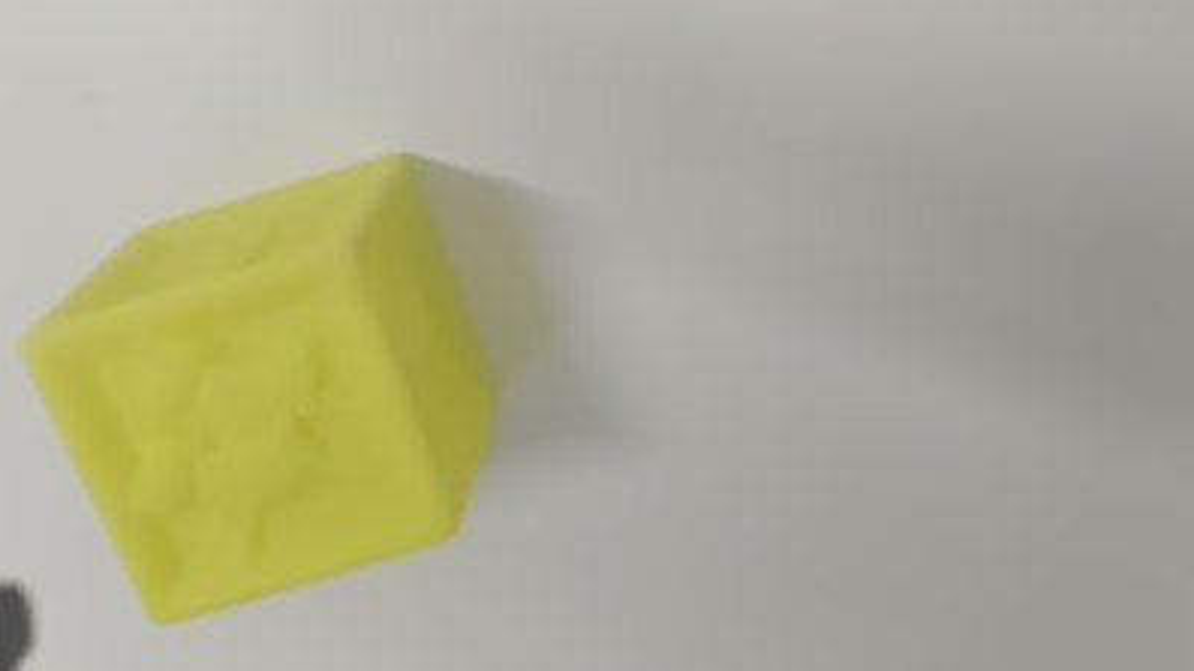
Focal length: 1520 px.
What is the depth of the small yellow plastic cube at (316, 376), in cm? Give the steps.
Physical size ≈ 7.2 cm
Endpoints: (73, 458), (469, 325)
Apparent size = √((469 − 73)² + (458 − 325)²) = 418 px
Distance from the camera = focal length × physical size ÷ apparent size = 1520 × 7.2 ÷ 418 = 26.2 cm
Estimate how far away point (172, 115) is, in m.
0.281
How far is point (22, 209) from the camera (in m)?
0.287
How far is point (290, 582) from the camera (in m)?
0.251
